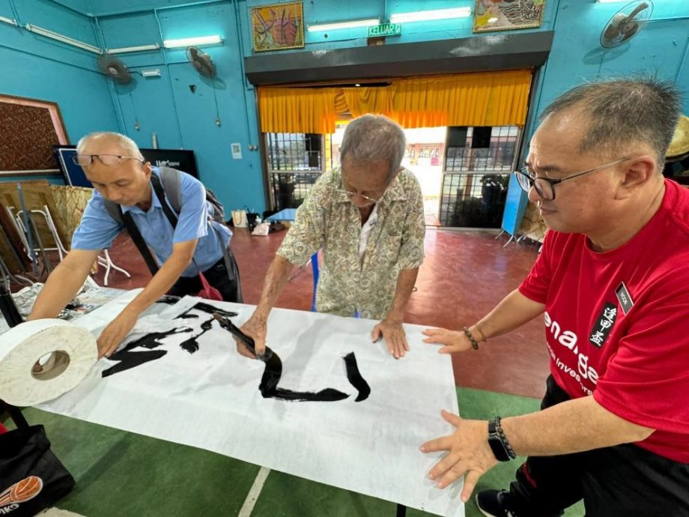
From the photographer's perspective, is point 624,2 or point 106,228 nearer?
point 106,228

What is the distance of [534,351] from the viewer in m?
2.16

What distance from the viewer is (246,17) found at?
15.4ft

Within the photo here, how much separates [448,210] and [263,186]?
3.61 m

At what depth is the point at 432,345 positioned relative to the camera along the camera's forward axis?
1.01 m

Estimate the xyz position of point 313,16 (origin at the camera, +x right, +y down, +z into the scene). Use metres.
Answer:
(-0.48, -3.76, 4.48)

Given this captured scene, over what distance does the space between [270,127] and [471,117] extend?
338cm

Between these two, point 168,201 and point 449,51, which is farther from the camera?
point 449,51

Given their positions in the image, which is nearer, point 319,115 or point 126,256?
point 126,256

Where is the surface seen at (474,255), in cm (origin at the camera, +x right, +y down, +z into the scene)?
(186, -4, 413)

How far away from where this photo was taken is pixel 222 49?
491cm

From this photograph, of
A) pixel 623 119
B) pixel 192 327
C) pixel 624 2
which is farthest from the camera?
pixel 624 2

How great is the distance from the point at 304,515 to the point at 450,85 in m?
5.16

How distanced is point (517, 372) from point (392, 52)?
4342 mm

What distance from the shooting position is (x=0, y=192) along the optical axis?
3244 millimetres

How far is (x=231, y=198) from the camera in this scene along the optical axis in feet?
19.1

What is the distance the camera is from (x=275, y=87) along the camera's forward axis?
492cm

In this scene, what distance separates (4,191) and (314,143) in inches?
165

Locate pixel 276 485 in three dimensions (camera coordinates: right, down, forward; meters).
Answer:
(-0.30, 1.00, 1.27)

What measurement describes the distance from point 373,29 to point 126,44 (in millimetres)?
4374

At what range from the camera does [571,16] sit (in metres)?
3.95

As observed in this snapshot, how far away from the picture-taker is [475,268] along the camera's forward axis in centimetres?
370

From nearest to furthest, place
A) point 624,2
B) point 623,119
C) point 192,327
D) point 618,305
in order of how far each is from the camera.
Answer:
1. point 623,119
2. point 618,305
3. point 192,327
4. point 624,2
